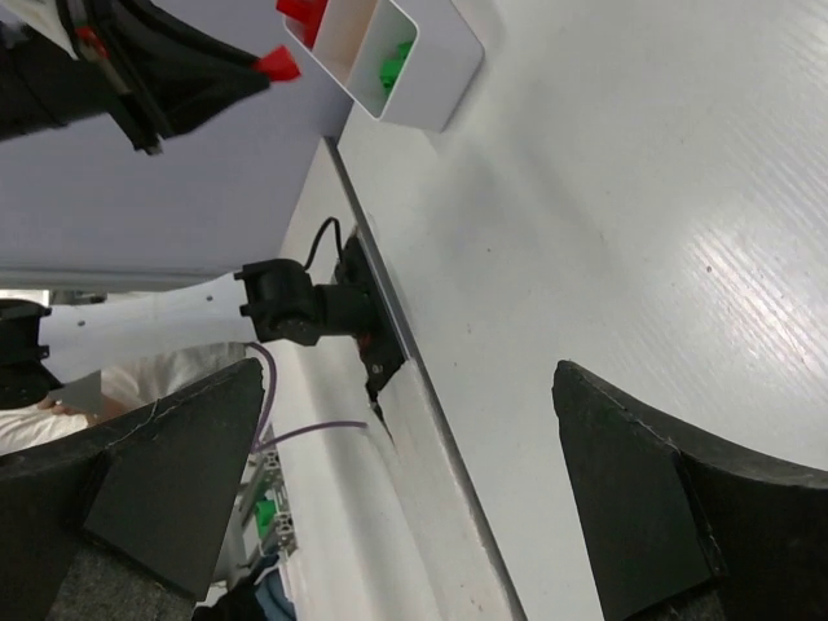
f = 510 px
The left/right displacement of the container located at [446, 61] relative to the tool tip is 2.3 centimeters to the right.
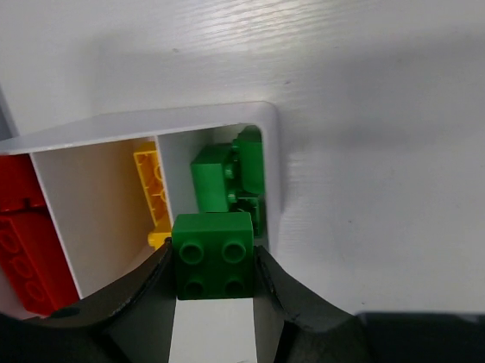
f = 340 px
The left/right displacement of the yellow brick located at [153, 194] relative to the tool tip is 4.4 centimeters to the left.
